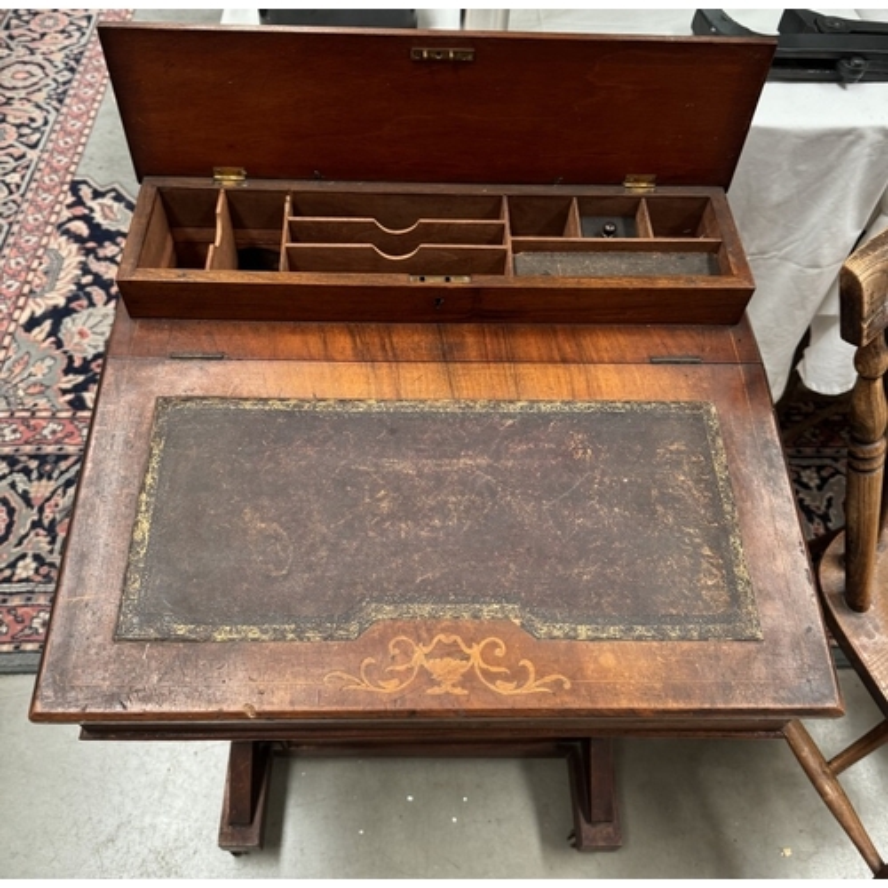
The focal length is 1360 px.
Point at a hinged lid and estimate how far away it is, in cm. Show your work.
Pixel: (432, 103)
Edge pixels: (118, 98), (752, 109)
Span in pixels = √((752 − 118)² + (109 − 98)²) = 634 px
Real span ≈ 52.0 cm
Distance from the camera = focal length × real span ÷ span in pixels = 1360 × 52.0 ÷ 634 = 111.5 cm
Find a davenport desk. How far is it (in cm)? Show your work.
Pixel: (430, 416)
Edge pixels: (416, 32), (451, 750)
Span in pixels = √((451 − 416)² + (750 − 32)²) = 719 px
Real span ≈ 56.5 cm
Distance from the camera = focal length × real span ÷ span in pixels = 1360 × 56.5 ÷ 719 = 106.9 cm
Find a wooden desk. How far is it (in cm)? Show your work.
Pixel: (444, 647)
Edge pixels: (61, 576), (807, 562)
Span in pixels = √((807 − 61)² + (576 − 562)²) = 746 px
Real span ≈ 54.6 cm
Distance from the camera = focal length × real span ÷ span in pixels = 1360 × 54.6 ÷ 746 = 99.5 cm
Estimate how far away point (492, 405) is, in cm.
107.5
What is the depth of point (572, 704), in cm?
95.1
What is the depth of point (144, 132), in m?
1.121
